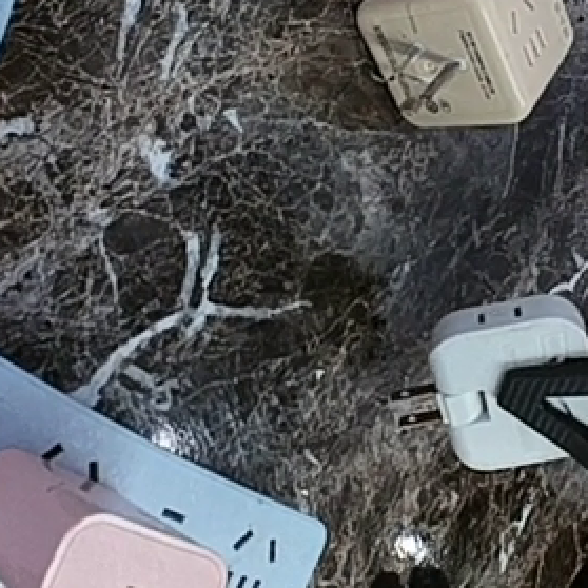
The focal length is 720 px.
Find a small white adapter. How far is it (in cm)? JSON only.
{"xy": [487, 340], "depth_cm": 24.3}
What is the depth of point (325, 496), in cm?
25.8
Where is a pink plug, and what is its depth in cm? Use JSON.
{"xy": [108, 582], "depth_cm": 11.4}
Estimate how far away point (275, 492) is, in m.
0.24
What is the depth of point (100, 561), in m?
0.11
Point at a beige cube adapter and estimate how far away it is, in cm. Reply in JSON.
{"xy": [468, 34], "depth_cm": 23.7}
